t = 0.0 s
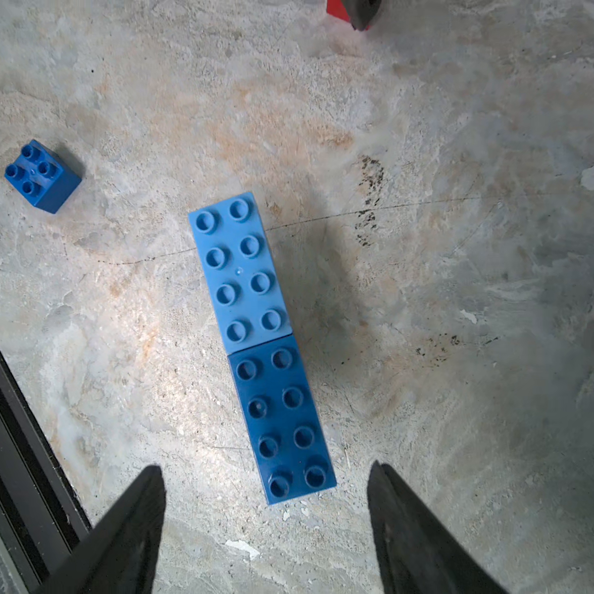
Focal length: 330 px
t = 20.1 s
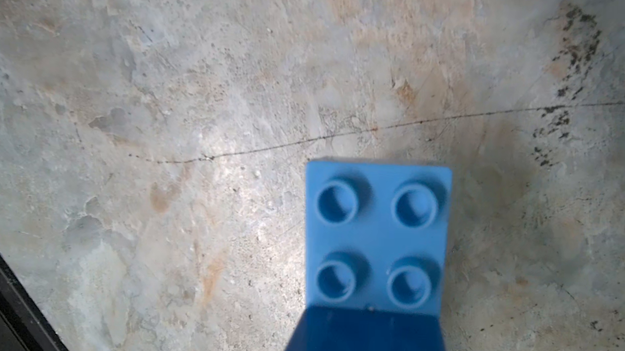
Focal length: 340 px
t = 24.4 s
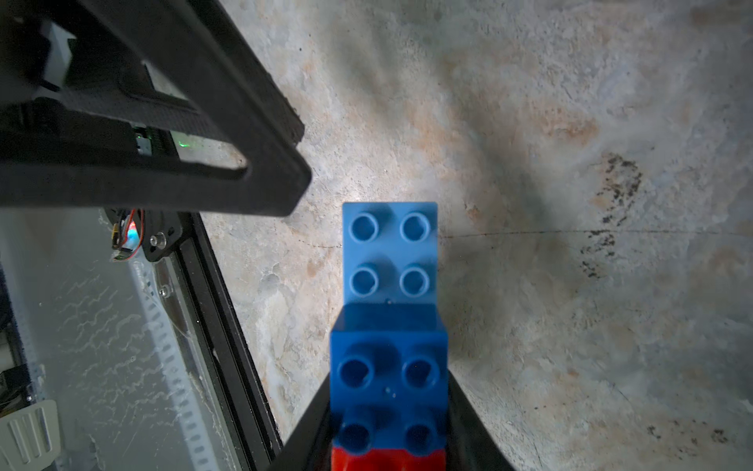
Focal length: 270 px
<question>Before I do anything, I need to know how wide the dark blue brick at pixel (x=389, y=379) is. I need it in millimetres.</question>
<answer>32</answer>
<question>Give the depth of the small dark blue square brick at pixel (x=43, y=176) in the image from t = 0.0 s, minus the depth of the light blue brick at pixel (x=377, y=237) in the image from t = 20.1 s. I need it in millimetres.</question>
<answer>148</answer>
